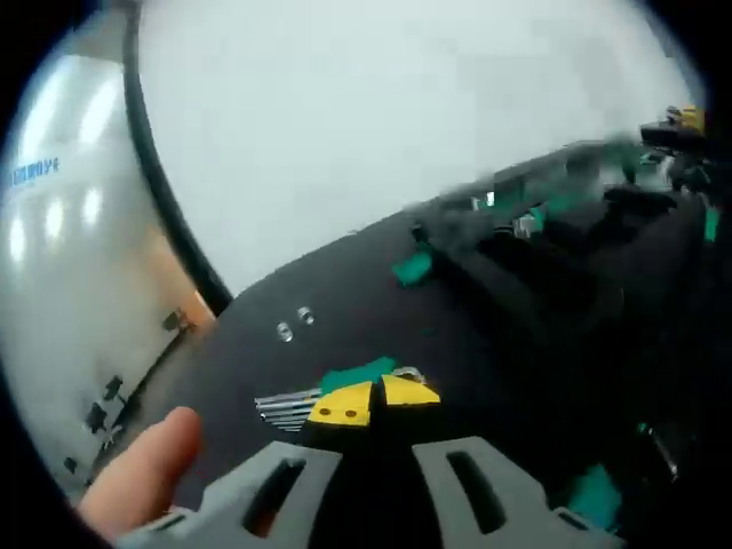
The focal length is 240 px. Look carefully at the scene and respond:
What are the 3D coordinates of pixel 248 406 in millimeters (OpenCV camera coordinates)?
(-100, 109, 160)

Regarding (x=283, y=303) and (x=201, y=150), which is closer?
(x=283, y=303)

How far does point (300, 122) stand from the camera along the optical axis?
0.447 metres

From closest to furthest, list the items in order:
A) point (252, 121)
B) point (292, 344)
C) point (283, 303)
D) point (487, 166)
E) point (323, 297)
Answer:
1. point (292, 344)
2. point (323, 297)
3. point (283, 303)
4. point (252, 121)
5. point (487, 166)

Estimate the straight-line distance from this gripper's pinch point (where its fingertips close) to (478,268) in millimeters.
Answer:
91

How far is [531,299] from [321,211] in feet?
1.651

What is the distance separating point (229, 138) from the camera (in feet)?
1.425

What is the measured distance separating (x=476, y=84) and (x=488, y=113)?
88 mm

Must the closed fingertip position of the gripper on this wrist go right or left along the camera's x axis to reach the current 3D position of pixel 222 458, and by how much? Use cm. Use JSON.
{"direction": "left", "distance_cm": 10.5}

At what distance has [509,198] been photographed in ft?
0.705

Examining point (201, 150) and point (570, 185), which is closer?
point (570, 185)

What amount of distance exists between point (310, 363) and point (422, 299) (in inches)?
4.20

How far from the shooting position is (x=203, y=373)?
24.5 cm

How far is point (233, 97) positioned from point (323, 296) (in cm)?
53.2

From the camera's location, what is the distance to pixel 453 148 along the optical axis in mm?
500

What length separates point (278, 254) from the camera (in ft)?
1.855

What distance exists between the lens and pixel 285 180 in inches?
19.57

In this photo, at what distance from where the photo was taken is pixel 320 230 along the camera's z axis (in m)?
0.555

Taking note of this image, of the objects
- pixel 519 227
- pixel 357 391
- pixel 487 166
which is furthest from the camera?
pixel 487 166

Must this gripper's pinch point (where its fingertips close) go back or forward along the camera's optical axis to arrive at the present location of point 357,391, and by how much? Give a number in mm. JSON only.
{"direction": "back", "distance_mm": 27}

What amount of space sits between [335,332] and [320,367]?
0.041 meters

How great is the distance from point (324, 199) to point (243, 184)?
0.666 feet

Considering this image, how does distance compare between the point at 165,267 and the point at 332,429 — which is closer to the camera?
the point at 332,429

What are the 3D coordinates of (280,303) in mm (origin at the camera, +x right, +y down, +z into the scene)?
(-130, 42, 335)

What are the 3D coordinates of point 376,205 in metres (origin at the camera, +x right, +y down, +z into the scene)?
(0.015, -0.160, 0.544)

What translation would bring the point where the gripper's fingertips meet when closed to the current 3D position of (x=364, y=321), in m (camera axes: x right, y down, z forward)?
(-0.003, -0.010, 0.080)

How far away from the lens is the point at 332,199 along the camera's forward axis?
529 millimetres
